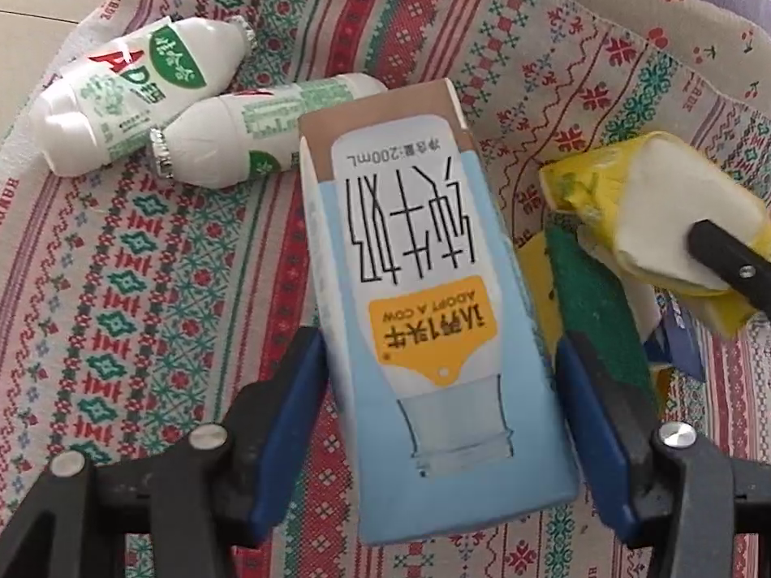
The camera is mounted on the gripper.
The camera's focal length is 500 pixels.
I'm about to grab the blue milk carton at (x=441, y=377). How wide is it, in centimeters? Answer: 4.7 centimeters
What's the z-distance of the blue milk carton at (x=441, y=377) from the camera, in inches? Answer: 4.1 inches
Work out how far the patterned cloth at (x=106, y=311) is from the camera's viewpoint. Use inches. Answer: 6.3 inches
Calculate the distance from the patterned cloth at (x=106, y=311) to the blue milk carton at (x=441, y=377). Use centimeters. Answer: 14.1 centimeters
